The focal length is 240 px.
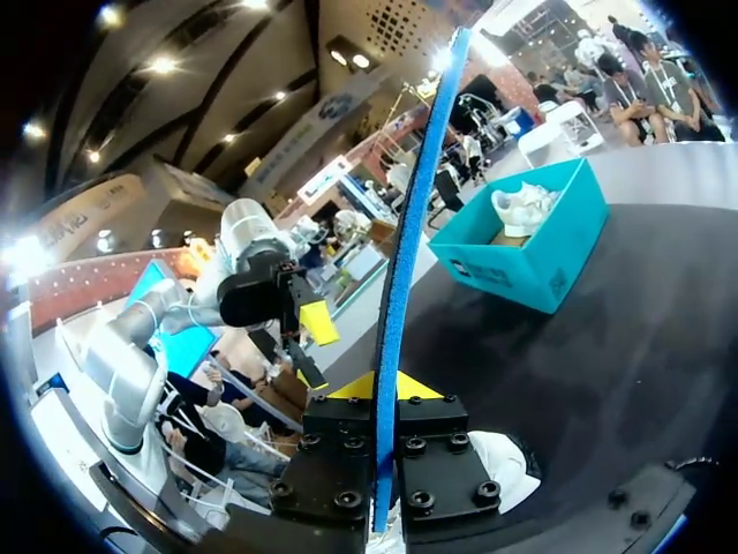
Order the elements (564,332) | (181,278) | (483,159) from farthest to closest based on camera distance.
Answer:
(483,159) > (181,278) > (564,332)

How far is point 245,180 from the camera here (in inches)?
231.83

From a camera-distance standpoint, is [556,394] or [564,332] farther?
[564,332]

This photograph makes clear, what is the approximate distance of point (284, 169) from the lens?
5876mm

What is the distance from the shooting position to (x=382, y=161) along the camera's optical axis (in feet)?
20.444

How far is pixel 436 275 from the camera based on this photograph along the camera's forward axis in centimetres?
81.5

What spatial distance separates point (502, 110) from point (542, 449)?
7128mm

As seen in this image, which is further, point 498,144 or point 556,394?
point 498,144

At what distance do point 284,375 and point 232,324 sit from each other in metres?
1.731

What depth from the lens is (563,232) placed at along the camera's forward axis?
0.310m

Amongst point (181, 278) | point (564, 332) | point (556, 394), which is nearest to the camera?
point (556, 394)

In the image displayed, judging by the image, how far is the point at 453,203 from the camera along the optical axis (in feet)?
6.745

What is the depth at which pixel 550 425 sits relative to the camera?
0.211m

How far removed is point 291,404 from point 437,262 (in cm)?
173.4

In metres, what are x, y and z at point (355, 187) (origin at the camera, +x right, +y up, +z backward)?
(-0.345, 1.110, -2.639)

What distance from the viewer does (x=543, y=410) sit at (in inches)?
9.27

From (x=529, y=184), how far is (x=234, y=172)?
25.216 feet

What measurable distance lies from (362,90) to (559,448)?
7.136 metres

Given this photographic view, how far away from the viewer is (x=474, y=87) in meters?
4.457

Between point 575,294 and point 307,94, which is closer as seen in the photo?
point 575,294

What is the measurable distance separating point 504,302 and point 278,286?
1.372 feet

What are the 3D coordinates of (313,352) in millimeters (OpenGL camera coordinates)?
(-408, -387, -1286)

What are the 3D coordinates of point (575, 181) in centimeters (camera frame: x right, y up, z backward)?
(33.8, 18.1, -30.4)
